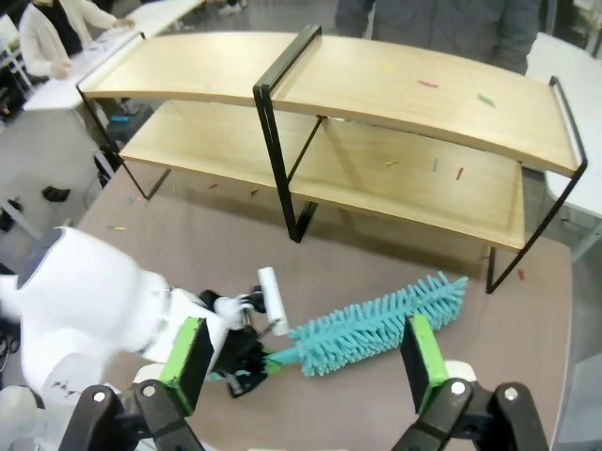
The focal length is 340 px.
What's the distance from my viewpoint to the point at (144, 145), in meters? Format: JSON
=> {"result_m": 0.670}
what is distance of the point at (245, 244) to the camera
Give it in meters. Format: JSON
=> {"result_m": 0.694}
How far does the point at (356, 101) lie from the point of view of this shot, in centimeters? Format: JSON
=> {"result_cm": 38.2}
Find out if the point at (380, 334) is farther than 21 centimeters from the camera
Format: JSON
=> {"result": true}
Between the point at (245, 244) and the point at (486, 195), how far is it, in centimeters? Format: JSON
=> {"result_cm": 47.0}
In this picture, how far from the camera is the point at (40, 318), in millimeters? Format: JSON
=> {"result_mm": 226}
